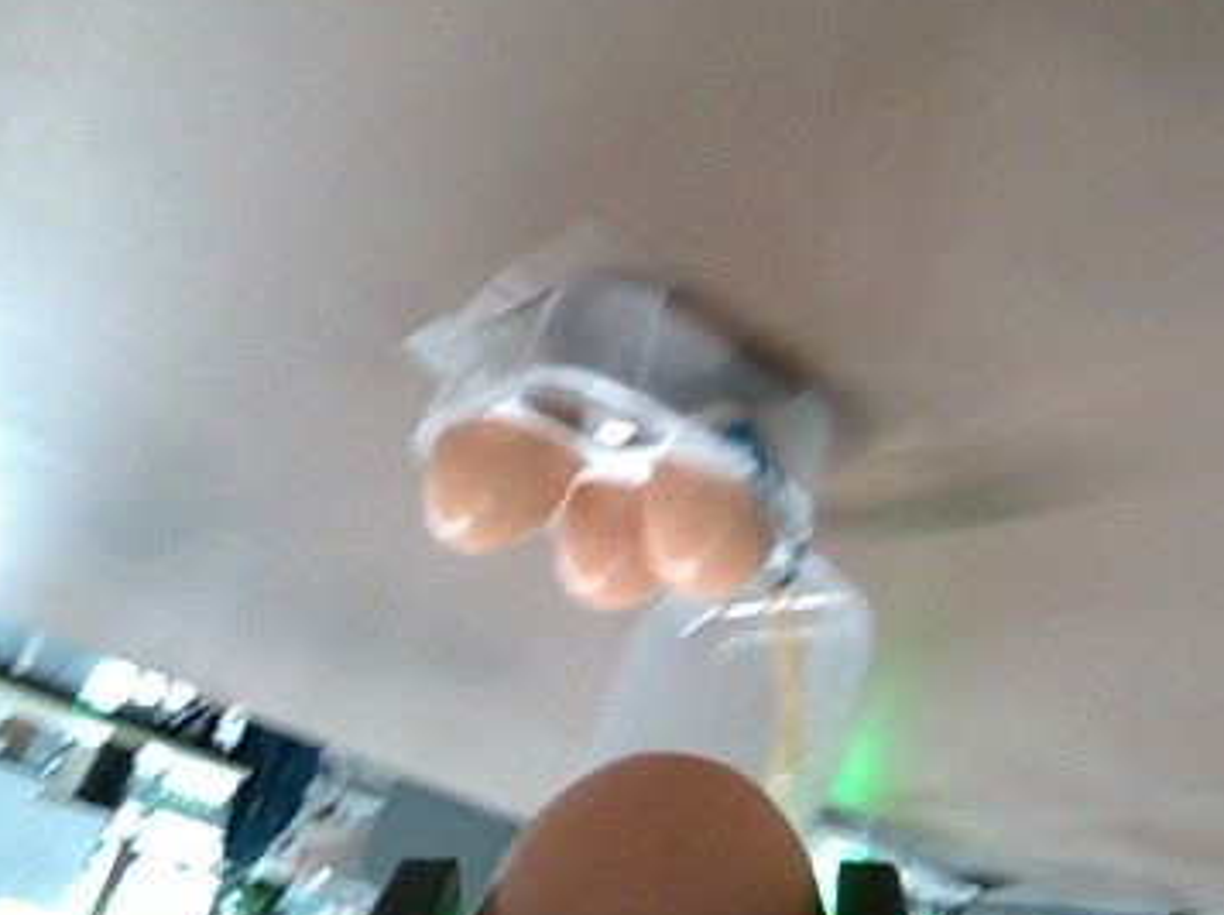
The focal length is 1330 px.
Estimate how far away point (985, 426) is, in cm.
37.1
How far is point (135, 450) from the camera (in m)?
0.64
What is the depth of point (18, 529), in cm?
89.9
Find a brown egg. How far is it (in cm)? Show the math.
Location: (498, 478)
Edge pixels: (429, 453), (546, 518)
Size in pixels = sqrt((546 - 429)^2 + (518 - 453)^2) = 134 px
Physical size: about 3.8 cm
Depth = focal length * physical size / size in pixels = 1330 * 3.8 / 134 = 37.7 cm
